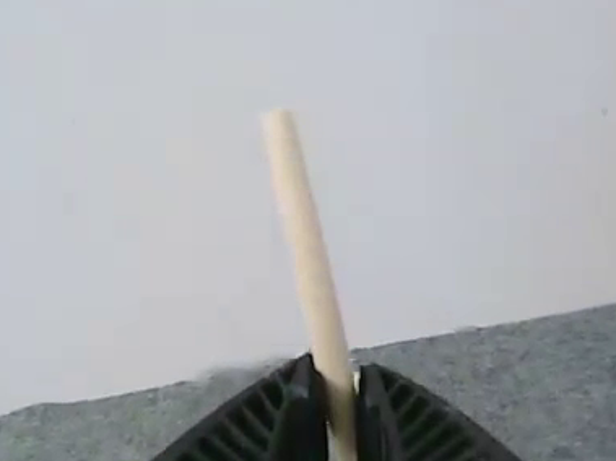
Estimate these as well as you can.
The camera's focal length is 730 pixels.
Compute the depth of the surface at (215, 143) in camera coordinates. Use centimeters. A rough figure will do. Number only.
38
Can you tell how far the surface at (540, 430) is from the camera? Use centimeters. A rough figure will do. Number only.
39
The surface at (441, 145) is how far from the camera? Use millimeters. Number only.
374
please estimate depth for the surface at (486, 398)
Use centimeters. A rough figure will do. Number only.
42
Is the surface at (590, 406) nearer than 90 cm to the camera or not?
yes
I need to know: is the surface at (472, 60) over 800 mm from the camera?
no
